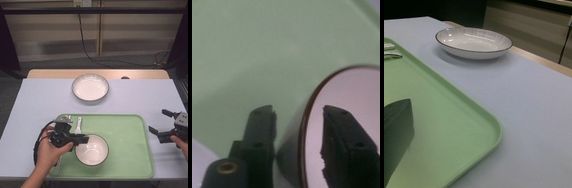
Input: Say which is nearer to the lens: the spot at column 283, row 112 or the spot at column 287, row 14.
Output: the spot at column 283, row 112
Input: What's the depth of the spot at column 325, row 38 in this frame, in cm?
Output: 24.0 centimetres
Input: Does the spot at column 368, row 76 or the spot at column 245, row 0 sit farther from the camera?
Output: the spot at column 245, row 0
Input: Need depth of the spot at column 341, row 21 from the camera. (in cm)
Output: 27.0 centimetres
